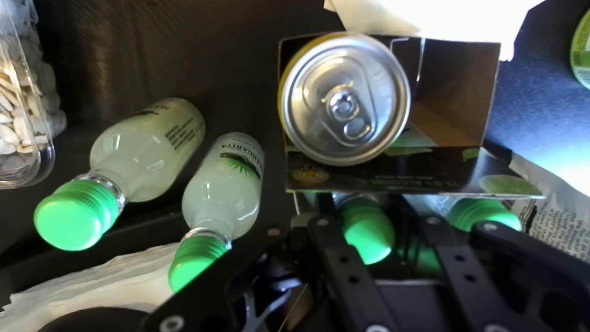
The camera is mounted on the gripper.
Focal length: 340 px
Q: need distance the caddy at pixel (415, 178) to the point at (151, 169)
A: 14 cm
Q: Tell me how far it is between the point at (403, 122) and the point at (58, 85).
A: 27 cm
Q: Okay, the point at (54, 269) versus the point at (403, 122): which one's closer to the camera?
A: the point at (403, 122)
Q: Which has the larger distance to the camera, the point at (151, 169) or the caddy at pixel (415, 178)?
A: the point at (151, 169)
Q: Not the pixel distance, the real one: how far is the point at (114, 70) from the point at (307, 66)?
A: 20 cm
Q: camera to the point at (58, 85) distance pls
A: 27 cm
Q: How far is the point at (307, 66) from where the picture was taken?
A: 14 cm
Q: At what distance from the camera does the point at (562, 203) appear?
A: 25 cm
